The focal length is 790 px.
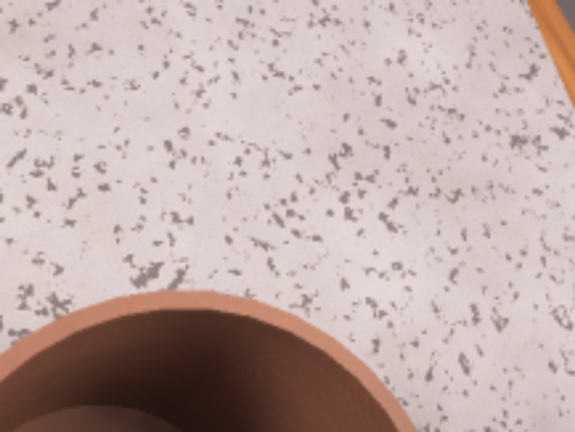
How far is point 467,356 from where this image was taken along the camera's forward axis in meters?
0.261

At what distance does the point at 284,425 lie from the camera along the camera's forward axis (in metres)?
0.164

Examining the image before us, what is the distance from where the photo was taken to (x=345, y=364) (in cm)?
13.0

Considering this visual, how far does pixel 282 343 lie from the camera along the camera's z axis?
13.4 cm

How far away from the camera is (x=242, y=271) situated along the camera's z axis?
0.243 m
